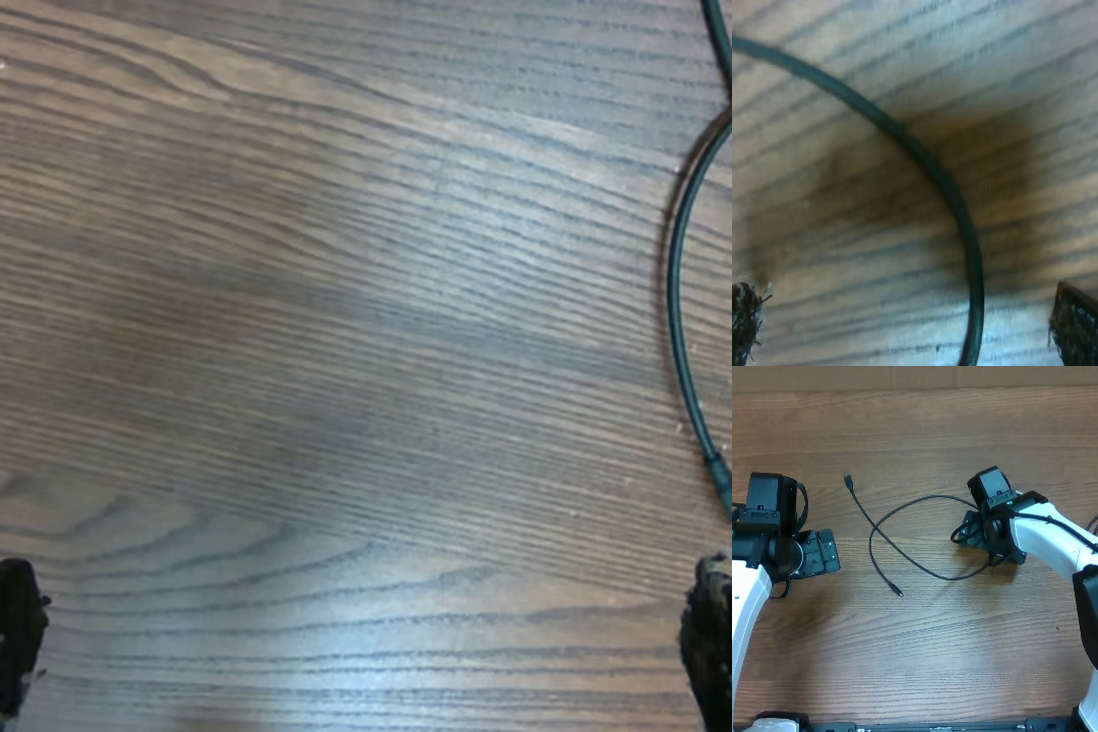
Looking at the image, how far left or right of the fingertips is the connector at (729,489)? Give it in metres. With respect to the gripper tips, the lateral displacement of the connector at (729,489) is 0.136 meters right.
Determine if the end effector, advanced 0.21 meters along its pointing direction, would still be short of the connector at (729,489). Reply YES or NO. NO
